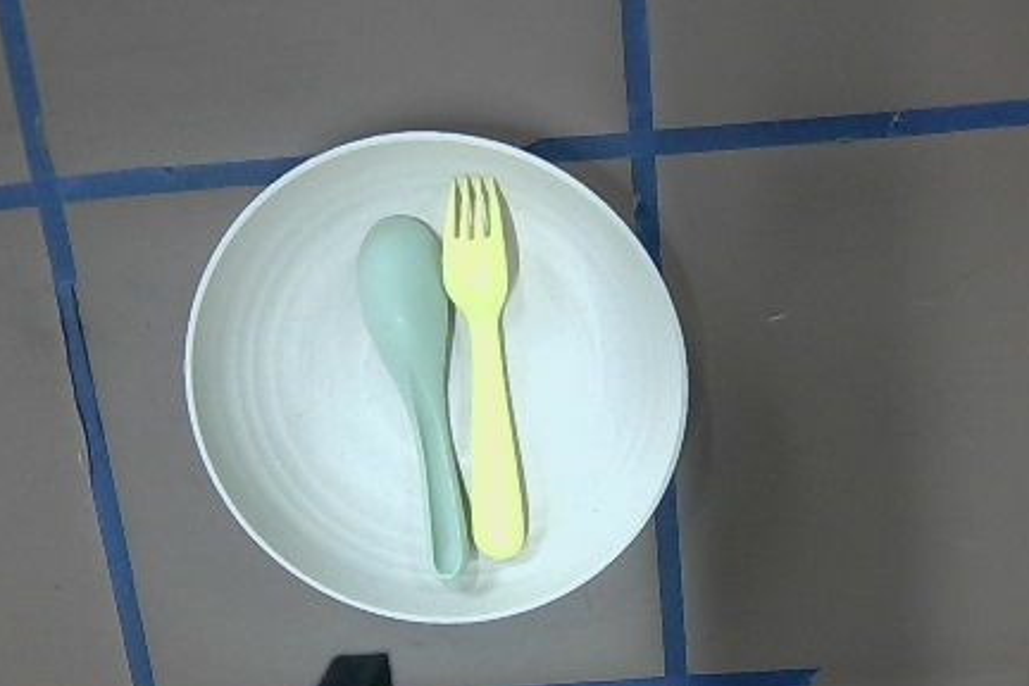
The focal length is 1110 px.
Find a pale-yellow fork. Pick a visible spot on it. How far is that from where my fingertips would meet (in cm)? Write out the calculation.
Where the fingertips would meet: at (725, 682), depth: about 15.9 cm
Pale-yellow fork: at (487, 408), depth: about 45.5 cm
Ahead = object depth - fingertip depth = 45.5 - 15.9 = 29.6 cm
Right of the fingertips: about -7.6 cm
Down from the fingertips: about -4.0 cm
Straight-line distance = sqrt(ahead^2 + right^2 + down^2) = sqrt(29.6^2 + (-7.6)^2 + (-4.0)^2) = 30.8 cm
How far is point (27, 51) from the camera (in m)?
0.430
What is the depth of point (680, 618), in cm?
49.0
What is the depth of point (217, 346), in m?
0.437
